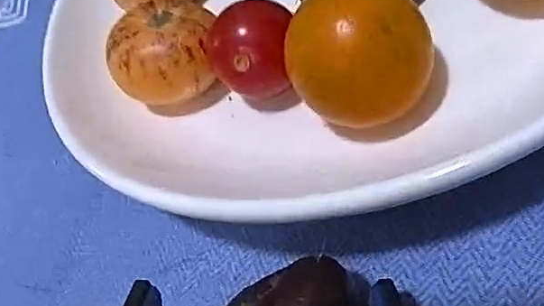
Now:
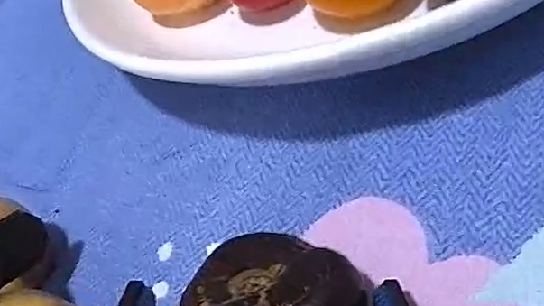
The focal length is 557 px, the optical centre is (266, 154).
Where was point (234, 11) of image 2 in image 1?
[233, 97]
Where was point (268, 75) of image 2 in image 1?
[280, 221]
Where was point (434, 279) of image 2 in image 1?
out of view
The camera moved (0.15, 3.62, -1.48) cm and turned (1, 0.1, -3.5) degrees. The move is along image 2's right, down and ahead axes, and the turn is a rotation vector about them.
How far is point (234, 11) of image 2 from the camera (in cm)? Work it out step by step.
In image 1: (233, 97)
Lens distortion: small
With the camera's turn undone = (233, 97) rotated by (-1, -0.1, 3.5) degrees = (235, 105)
Parallax in y = 105 − 11 = 94 px
Pixels from centre = 105 − 154 = -49 px
Depth = (focal length × move down − pixels from centre × move ahead) ÷ parallax = (557 × 3.62 − (-49) × (-1.48)) ÷ 94 = (2016.34 − 72.52) ÷ 94 = 1943.82 ÷ 94 = 20.7 cm
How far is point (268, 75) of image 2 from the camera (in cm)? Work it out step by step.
In image 1: (280, 221)
Lens distortion: small
With the camera's turn undone = (280, 221) rotated by (-1, -0.1, 3.5) degrees = (275, 232)
Parallax in y = 232 − 75 = 157 px
Pixels from centre = 232 − 154 = 78 px
Depth = (focal length × move down − pixels from centre × move ahead) ÷ parallax = (557 × 3.62 − 78 × (-1.48)) ÷ 157 = (2016.34 − (-115.44)) ÷ 157 = 2131.78 ÷ 157 = 13.6 cm
